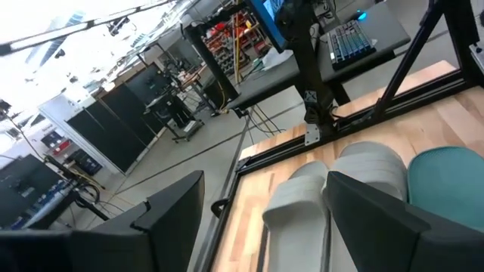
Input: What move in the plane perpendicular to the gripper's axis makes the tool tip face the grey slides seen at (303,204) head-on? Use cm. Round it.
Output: right by 8 cm, down by 16 cm
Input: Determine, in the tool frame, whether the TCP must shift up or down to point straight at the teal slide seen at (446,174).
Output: down
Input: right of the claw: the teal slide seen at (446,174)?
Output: yes
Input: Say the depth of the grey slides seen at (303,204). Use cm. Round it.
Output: 36 cm
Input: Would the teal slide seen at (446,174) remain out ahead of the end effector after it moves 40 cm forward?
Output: no
